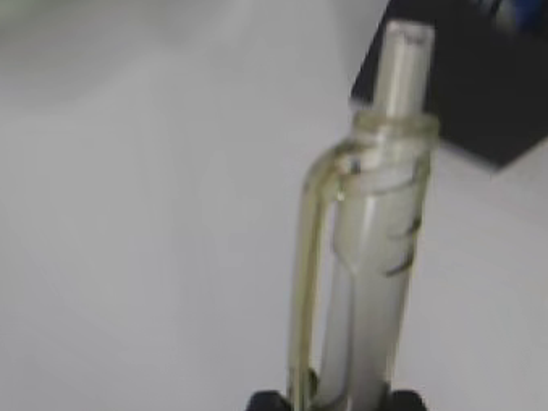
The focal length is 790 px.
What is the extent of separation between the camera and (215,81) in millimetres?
308

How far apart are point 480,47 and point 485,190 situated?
76mm

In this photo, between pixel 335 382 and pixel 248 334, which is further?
pixel 248 334

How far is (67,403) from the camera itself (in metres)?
0.30

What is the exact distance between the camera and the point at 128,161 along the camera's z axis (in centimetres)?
30.5

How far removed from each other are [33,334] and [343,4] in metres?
0.17

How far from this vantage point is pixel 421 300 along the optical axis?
0.991ft

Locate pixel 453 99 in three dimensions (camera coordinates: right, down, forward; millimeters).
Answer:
(63, -37, 278)

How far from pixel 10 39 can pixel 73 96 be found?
1.19 inches

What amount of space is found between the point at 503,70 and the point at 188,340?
14.9 centimetres

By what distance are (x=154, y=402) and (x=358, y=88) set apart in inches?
5.56

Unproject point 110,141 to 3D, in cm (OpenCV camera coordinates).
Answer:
(-6.1, -2.4, 30.5)

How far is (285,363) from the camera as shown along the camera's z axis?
29.7 cm

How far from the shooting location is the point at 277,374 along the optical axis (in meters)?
0.30

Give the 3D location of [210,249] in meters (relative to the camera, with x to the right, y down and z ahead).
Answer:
(-0.024, 0.017, 0.302)

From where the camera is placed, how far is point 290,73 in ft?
1.01

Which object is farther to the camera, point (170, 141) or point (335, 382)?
point (170, 141)

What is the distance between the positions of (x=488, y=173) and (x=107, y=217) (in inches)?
5.80

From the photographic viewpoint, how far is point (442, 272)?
0.30 m

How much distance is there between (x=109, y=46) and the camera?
308 mm
